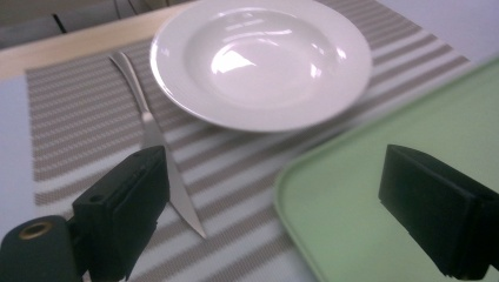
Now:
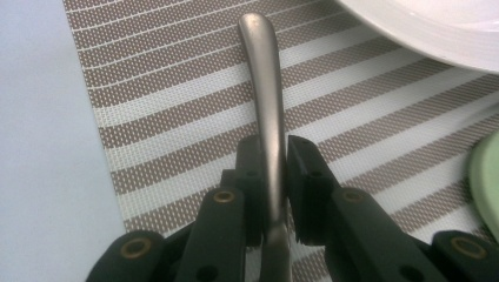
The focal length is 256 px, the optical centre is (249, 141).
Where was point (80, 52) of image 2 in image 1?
[34, 150]
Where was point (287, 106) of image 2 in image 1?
hidden
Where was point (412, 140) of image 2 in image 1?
[245, 178]
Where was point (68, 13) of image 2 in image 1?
[31, 128]
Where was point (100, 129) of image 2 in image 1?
[37, 195]
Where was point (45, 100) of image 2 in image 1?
[4, 182]
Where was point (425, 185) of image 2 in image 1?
[252, 206]
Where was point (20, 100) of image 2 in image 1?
out of view
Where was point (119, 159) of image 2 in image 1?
[46, 212]
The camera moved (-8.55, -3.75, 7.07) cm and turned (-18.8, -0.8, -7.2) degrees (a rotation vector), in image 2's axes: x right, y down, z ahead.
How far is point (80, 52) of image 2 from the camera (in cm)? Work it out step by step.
In image 1: (34, 150)
Lens distortion: small
With the camera's turn undone = (34, 150) rotated by (18.8, 0.8, 7.2) degrees = (33, 35)
Shift in x = 33 - 80 = -47 px
Pixels from centre = 33 - 249 = -216 px
Depth = (focal length × move right - pixels from centre × move ahead) / shift = (256 × (-8.55) - (-216) × 7.07) / (-47) = (-2188.8 - (-1527.12)) / (-47) = -661.68 / (-47) = 14.1 cm
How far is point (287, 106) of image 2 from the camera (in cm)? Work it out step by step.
In image 1: hidden, so can't triangulate
Estimated depth ≈ 13.4 cm
